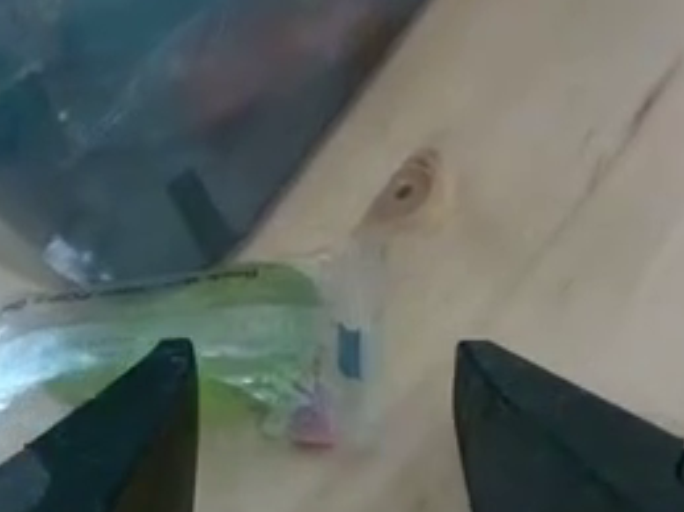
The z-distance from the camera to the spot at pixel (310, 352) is 4.9 in.
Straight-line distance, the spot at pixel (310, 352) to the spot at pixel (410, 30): 3.0 in.
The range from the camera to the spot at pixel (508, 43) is 6.3 in.
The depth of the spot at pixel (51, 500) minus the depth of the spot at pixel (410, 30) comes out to -4.2 in.
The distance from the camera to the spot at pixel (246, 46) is 5.2 in.
